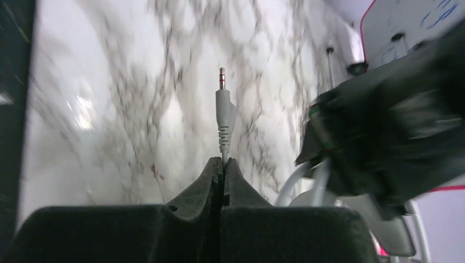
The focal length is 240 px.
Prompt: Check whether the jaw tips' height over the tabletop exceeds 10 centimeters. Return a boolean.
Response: False

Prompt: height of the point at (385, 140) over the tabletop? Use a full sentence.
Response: Measured up from the tabletop, the point at (385, 140) is at 13.8 centimeters.

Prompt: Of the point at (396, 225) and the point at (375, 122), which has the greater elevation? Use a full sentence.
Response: The one that's higher is the point at (375, 122).

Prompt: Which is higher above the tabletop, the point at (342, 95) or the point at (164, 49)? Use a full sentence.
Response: The one that's higher is the point at (342, 95).

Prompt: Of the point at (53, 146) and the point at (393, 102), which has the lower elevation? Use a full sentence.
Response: Of the point at (53, 146) and the point at (393, 102), the point at (53, 146) is lower.

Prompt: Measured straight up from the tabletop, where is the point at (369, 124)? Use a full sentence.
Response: Measured up from the tabletop, the point at (369, 124) is at 13.1 centimeters.

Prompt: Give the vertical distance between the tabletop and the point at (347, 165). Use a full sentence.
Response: The point at (347, 165) is 11.7 centimeters above the tabletop.

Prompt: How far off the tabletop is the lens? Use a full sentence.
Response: The lens's height over the tabletop is 17.1 centimeters.

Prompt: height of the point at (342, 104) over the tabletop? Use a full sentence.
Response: Measured up from the tabletop, the point at (342, 104) is at 12.2 centimeters.

